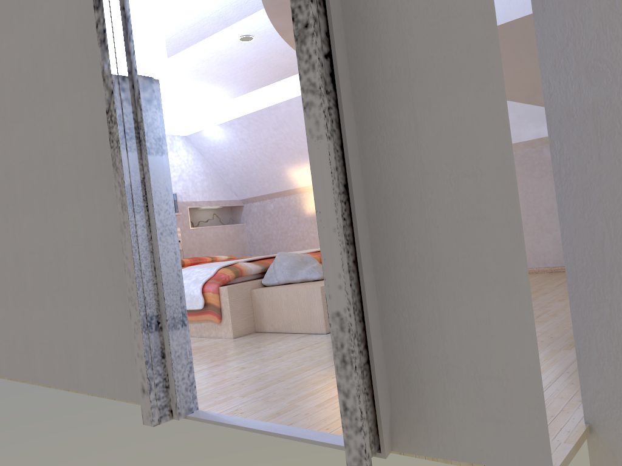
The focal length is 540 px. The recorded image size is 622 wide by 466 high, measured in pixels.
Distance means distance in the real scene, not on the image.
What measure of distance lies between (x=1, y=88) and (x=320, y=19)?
2364mm

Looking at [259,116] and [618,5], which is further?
[259,116]

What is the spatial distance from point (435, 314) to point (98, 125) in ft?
5.81

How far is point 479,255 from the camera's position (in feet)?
4.33

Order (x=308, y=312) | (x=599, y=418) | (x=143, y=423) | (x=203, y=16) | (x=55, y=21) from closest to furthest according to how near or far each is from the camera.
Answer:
1. (x=599, y=418)
2. (x=143, y=423)
3. (x=55, y=21)
4. (x=308, y=312)
5. (x=203, y=16)

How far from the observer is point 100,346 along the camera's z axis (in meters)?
2.53

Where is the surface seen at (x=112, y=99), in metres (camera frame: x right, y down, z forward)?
(-0.74, -0.50, 2.00)

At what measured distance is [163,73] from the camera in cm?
242

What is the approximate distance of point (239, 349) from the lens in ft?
10.7

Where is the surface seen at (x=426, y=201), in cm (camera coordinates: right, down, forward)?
(30, -8, 140)

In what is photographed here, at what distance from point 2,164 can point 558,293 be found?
3.77 meters

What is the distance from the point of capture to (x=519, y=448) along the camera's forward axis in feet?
4.23

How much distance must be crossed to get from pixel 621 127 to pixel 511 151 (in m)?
0.39

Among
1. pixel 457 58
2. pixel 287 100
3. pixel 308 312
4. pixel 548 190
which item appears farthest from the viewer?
pixel 287 100

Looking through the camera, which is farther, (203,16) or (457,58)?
(203,16)

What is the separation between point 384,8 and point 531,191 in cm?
439

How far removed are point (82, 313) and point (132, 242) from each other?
2.80 feet

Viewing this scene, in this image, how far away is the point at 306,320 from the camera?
3.51m

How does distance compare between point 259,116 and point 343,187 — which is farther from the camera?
point 259,116

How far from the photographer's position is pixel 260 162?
7.12 metres

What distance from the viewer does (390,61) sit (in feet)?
4.73

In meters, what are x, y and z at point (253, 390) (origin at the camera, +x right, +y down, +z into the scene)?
(-0.24, 0.67, 2.30)

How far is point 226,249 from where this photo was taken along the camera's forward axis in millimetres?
7661
